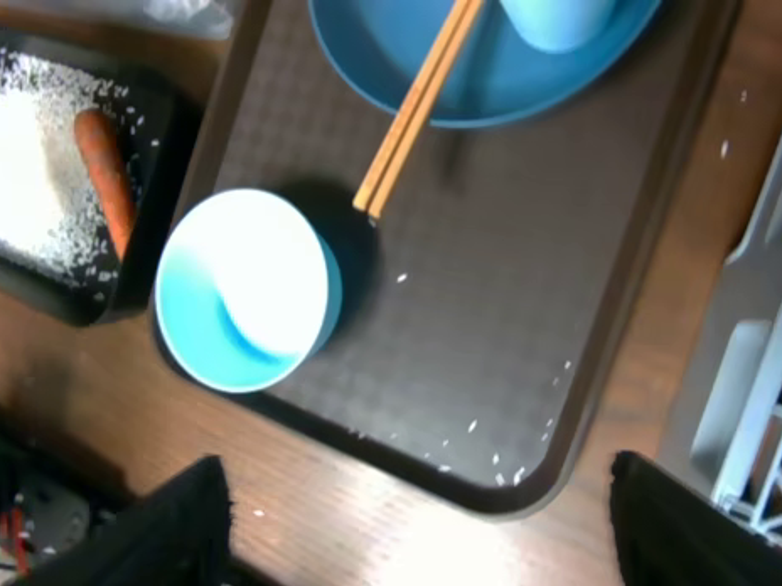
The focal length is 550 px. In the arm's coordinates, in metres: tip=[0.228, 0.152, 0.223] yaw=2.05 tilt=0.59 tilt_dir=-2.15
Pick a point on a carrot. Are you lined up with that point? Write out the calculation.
Carrot: pixel (96, 135)
Where the gripper would land: (535, 391)
Gap right in the image ≈ -0.306 m
Gap up in the image ≈ 0.177 m
Image right, in the arm's axes = (cos(yaw), sin(yaw)) = (cos(2.05), sin(2.05)) = (-0.461, 0.887)
Image up, in the arm's axes = (-sin(yaw), cos(yaw)) = (-0.887, -0.461)
Move = gap right × image right + gap up × image up = -0.306 × (-0.461, 0.887) + 0.177 × (-0.887, -0.461) = (-0.016, -0.353) m
New position = tip + move = (0.228, 0.152) + (-0.016, -0.353) = (0.212, -0.201) m
Length of the move = √((-0.016)² + (-0.353)²) = 0.353 m
Lined up (within 0.02 m)? 0.353 ≥ 0.02, so no
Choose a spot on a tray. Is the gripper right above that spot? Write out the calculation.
Tray: pixel (449, 389)
Where the gripper would land: (535, 391)
Gap right in the image ≈ -0.051 m
Gap up in the image ≈ -0.001 m
Image right, in the arm's axes = (cos(yaw), sin(yaw)) = (cos(2.05), sin(2.05)) = (-0.461, 0.887)
Image up, in the arm's axes = (-sin(yaw), cos(yaw)) = (-0.887, -0.461)
Move = gap right × image right + gap up × image up = -0.051 × (-0.461, 0.887) + (-0.001) × (-0.887, -0.461) = (0.024, -0.045) m
New position = tip + move = (0.228, 0.152) + (0.024, -0.045) = (0.252, 0.107) m
Length of the move = √(0.024² + (-0.045)²) = 0.051 m
Lined up (within 0.02 m)? 0.051 ≥ 0.02, so no
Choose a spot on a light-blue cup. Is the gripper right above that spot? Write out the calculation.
Light-blue cup: pixel (250, 277)
Where the gripper would land: (535, 391)
Gap right in the image ≈ -0.189 m
Gap up in the image ≈ 0.072 m
Image right, in the arm's axes = (cos(yaw), sin(yaw)) = (cos(2.05), sin(2.05)) = (-0.461, 0.887)
Image up, in the arm's axes = (-sin(yaw), cos(yaw)) = (-0.887, -0.461)
Move = gap right × image right + gap up × image up = -0.189 × (-0.461, 0.887) + 0.072 × (-0.887, -0.461) = (0.023, -0.201) m
New position = tip + move = (0.228, 0.152) + (0.023, -0.201) = (0.251, -0.049) m
Length of the move = √(0.023² + (-0.201)²) = 0.202 m
Lined up (within 0.02 m)? 0.202 ≥ 0.02, so no
